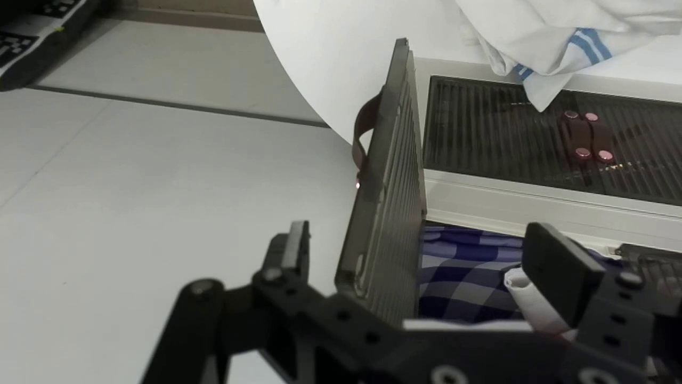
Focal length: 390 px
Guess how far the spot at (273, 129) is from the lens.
1012 mm.

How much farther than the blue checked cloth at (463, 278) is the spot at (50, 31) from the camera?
879 mm.

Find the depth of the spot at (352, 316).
92 mm.

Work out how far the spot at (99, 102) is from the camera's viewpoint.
1130 mm.

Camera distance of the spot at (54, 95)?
1167 mm.

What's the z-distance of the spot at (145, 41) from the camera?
1358 mm.

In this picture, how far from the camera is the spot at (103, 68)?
1246 mm.

